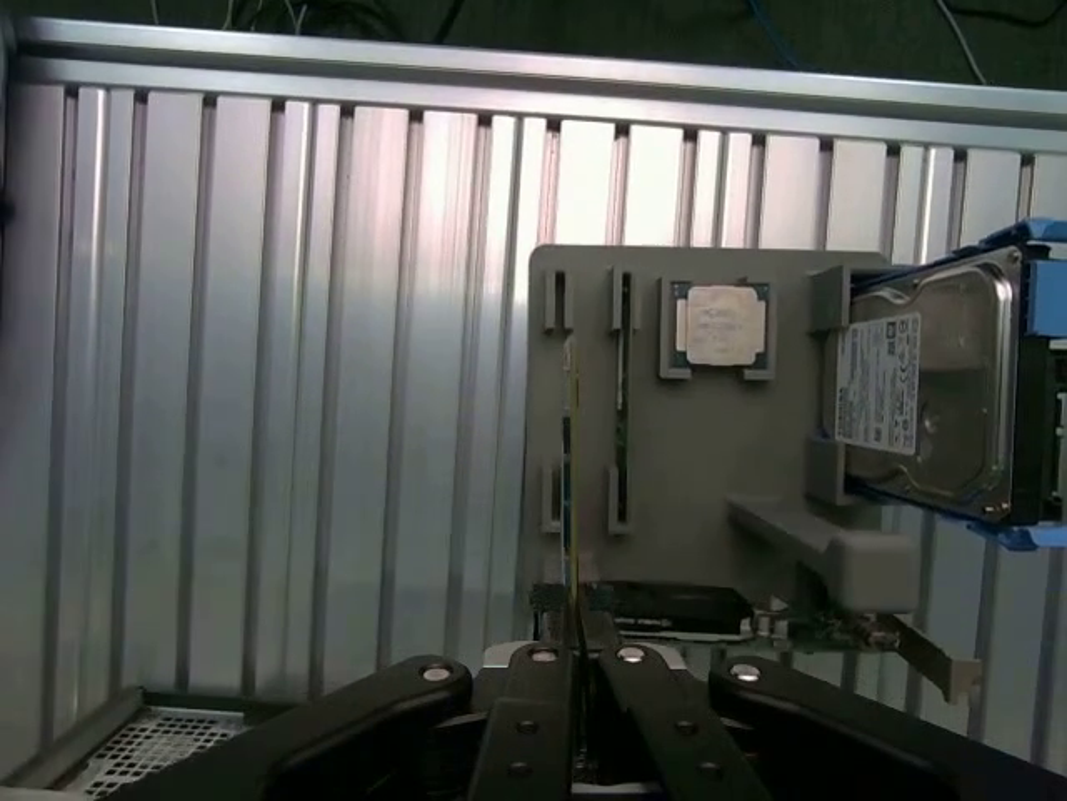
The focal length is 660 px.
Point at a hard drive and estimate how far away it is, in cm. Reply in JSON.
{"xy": [942, 384], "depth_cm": 26.1}
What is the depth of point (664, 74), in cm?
37.2
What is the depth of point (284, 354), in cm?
37.7
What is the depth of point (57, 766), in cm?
30.6
